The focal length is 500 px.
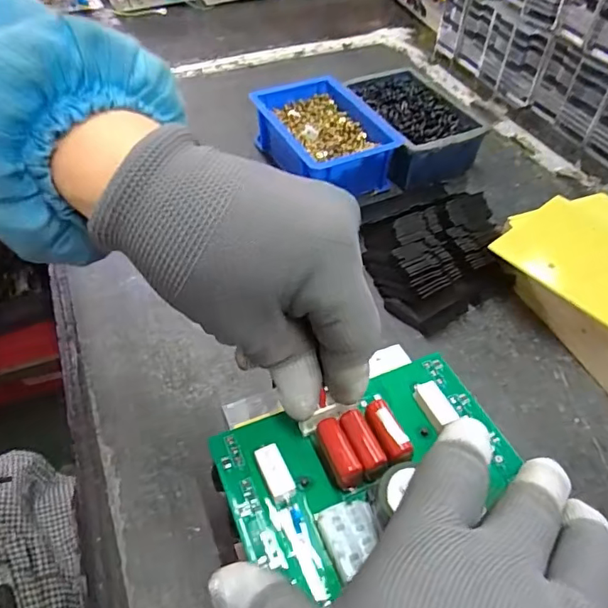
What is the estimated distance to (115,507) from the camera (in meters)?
0.29

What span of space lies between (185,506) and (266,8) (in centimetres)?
77.0

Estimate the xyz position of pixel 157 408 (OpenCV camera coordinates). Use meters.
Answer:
(-0.100, 0.071, 0.342)

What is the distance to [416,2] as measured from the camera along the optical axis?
0.80 m

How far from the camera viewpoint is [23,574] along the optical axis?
34.0 cm

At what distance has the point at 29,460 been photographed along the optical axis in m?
0.45

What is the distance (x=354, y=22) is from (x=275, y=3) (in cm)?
13.7

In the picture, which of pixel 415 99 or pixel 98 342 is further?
pixel 415 99

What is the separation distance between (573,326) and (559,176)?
0.766ft

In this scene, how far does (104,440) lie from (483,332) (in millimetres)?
286

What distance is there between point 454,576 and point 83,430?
27.1 centimetres

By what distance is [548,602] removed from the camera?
141mm

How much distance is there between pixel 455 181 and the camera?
1.729 ft

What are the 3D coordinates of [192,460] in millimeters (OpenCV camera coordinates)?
(-70, 99, 317)

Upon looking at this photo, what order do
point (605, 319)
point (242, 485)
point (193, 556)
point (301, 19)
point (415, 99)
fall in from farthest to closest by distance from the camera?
1. point (301, 19)
2. point (415, 99)
3. point (605, 319)
4. point (193, 556)
5. point (242, 485)

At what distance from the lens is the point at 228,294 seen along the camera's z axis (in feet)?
0.59

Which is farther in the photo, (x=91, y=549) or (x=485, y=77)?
(x=485, y=77)

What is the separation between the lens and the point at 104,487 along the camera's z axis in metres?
0.30

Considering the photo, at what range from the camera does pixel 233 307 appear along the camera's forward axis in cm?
18.2

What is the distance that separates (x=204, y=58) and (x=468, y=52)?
35.8 cm

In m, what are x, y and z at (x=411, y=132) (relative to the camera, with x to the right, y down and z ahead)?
(0.107, -0.171, 0.499)

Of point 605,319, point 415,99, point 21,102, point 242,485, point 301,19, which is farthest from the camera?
point 301,19

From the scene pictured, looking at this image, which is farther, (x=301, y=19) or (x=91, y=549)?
(x=301, y=19)
